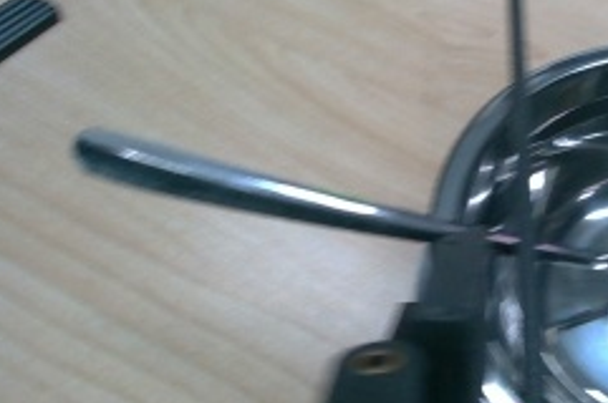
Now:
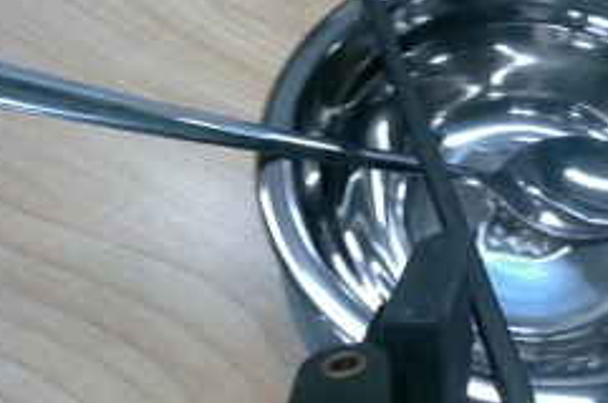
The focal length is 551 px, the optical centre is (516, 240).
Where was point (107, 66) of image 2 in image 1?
[251, 133]
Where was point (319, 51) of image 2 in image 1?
[479, 141]
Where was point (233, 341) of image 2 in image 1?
out of view
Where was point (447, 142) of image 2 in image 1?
[581, 224]
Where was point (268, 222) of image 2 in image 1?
hidden
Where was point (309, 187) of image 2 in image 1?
hidden
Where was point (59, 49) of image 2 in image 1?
[209, 115]
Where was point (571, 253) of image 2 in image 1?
out of view
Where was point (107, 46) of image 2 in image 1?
[251, 113]
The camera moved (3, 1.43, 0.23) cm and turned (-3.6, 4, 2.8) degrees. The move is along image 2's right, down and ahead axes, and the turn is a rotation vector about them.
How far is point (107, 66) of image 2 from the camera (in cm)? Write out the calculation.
Match in image 1: (251, 133)
Lens distortion: small
Corrected for the turn = (251, 133) rotated by (3.6, -4, -2.8) degrees = (192, 107)
Parallax in x = 192 - 107 = 85 px
Pixels from centre = 192 - 516 = -324 px
Depth = (focal length * move right - pixels from centre * move ahead) / parallax = (551 * 3 - (-324) * 0.23) / 85 = (1653 - (-74.52)) / 85 = 1727.52 / 85 = 20.3 cm
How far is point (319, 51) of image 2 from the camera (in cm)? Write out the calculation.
Match in image 1: (479, 141)
Lens distortion: small
Corrected for the turn = (479, 141) rotated by (3.6, -4, -2.8) degrees = (434, 107)
Parallax in x = 434 - 319 = 115 px
Pixels from centre = 434 - 516 = -82 px
Depth = (focal length * move right - pixels from centre * move ahead) / parallax = (551 * 3 - (-82) * 0.23) / 115 = (1653 - (-18.86)) / 115 = 1671.86 / 115 = 14.5 cm
